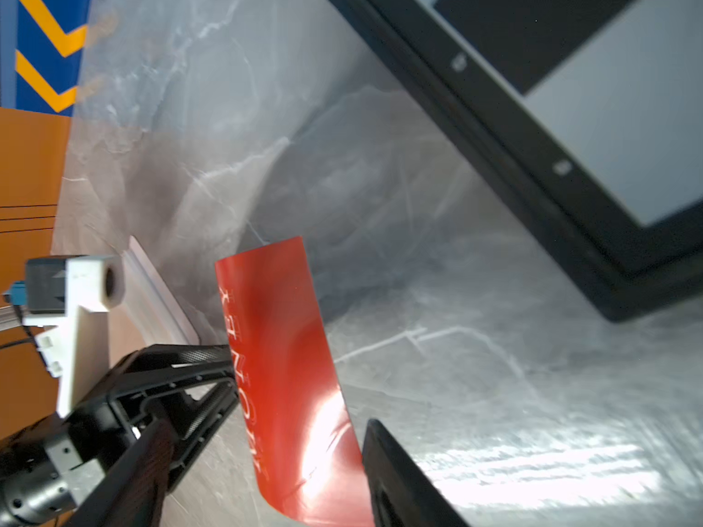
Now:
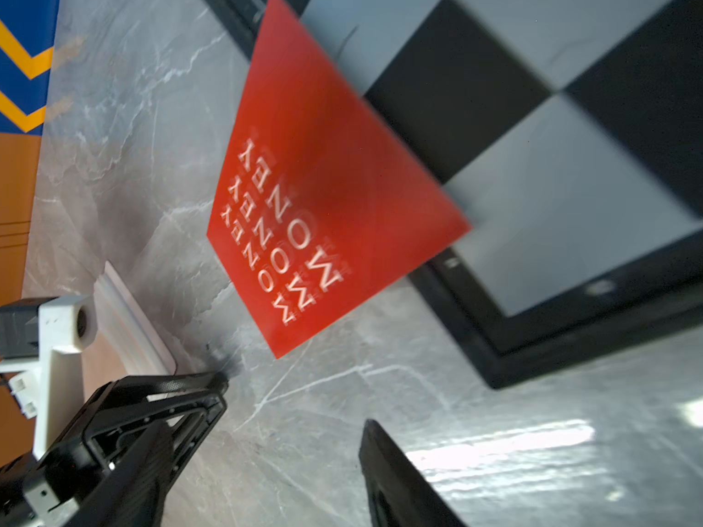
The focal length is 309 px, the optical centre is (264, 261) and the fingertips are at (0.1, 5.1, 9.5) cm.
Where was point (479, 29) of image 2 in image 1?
out of view
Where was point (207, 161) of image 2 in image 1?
[243, 116]
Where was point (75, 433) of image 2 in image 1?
[100, 393]
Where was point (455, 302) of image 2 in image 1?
[566, 218]
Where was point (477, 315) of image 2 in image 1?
[597, 232]
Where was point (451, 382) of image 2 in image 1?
[527, 343]
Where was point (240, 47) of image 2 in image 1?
out of view
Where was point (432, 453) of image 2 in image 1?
[497, 429]
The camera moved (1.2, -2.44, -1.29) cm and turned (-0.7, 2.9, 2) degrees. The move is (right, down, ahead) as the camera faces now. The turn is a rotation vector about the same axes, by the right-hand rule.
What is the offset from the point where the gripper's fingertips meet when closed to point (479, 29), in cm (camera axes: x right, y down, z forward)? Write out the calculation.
Match in image 1: out of view, so can't triangulate
Depth by eye: about 7.6 cm
Right of the camera: about 5.4 cm
Down from the camera: about -5.4 cm
From the fingertips = (right, down, depth) - fingertips = (5.4, -5.4, 7.6) - (0.1, 5.1, 9.5) = (5.3, -10.5, -1.9) cm
Would closing now pinch that exact spot? no
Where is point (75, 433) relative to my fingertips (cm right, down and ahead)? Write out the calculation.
Match in image 1: (100, 393)
Lens distortion: small, but non-square pixels can throw off triangulation
Depth by eye: about 18.6 cm
Right of the camera: about -11.4 cm
Down from the camera: about 9.7 cm
From the fingertips = (right, down, depth) - fingertips = (-11.4, 9.7, 18.6) - (0.1, 5.1, 9.5) = (-11.5, 4.6, 9.1) cm
Would closing now pinch that exact spot? no
